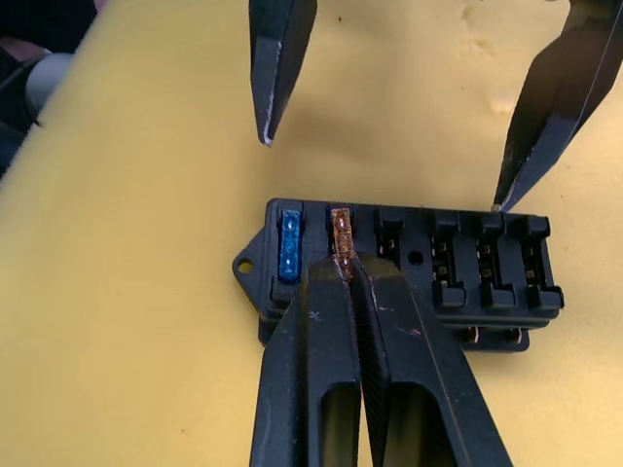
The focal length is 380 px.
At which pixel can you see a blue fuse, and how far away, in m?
(290, 243), 0.117 m

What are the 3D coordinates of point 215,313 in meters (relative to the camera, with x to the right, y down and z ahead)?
(-0.032, 0.027, 0.129)

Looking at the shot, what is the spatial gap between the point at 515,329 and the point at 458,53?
12.9cm

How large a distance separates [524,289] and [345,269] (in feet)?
0.23

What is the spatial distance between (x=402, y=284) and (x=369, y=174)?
0.09 metres

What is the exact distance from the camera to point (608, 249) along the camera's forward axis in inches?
6.00

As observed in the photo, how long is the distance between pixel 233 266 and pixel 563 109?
10.6 cm

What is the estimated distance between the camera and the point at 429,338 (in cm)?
6.5

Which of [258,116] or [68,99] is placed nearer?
[258,116]

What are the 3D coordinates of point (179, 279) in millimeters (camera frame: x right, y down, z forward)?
(-45, 16, 131)

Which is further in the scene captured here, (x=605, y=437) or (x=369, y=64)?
(x=369, y=64)

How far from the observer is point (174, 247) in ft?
0.44

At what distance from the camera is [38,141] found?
148mm

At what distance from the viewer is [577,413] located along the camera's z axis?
0.426 feet

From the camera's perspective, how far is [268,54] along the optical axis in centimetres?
10.8

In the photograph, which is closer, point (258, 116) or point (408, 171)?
point (258, 116)

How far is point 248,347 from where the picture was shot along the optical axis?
0.13 meters

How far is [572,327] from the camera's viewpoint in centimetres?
14.1

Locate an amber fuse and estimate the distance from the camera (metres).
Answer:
(341, 227), 0.111 metres
